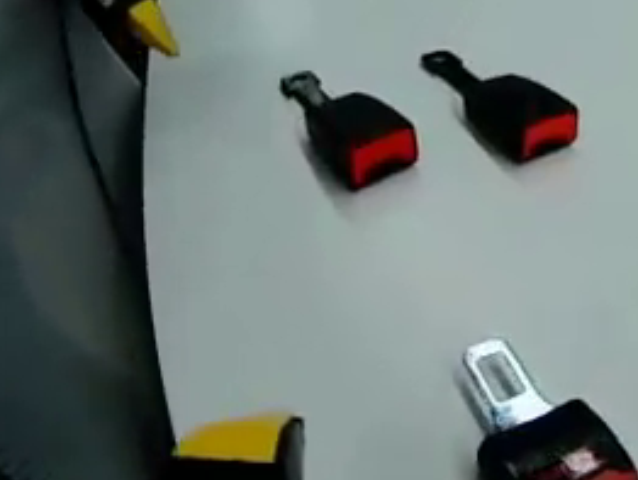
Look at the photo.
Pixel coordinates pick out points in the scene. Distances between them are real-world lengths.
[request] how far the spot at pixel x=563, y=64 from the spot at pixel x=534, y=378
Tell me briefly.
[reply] It's about 11.5 inches.
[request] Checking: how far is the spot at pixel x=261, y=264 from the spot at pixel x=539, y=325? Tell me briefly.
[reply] About 5.7 inches, straight-line.
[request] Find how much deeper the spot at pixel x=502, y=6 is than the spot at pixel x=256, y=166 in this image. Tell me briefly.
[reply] Just about 5.3 inches.
